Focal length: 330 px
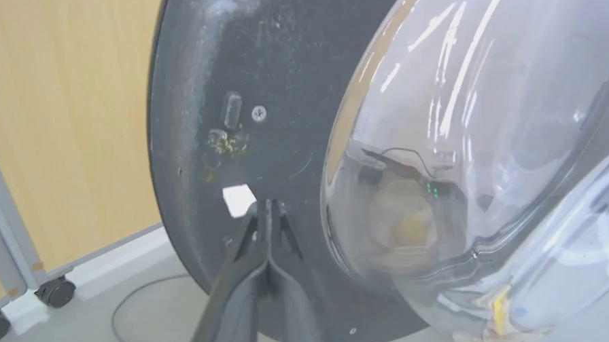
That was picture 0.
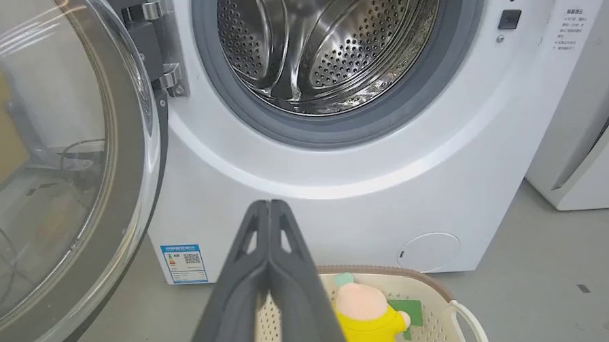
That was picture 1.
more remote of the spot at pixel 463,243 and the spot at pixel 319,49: The spot at pixel 319,49
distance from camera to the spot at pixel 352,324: 464 mm
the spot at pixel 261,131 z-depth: 474 mm
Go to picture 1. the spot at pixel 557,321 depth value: 608 mm
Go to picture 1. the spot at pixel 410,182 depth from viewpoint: 519 mm
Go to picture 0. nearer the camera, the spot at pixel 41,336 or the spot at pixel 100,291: The spot at pixel 41,336
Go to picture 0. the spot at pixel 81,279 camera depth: 719 mm
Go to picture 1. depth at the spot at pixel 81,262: 275 mm
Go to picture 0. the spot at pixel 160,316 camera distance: 649 mm
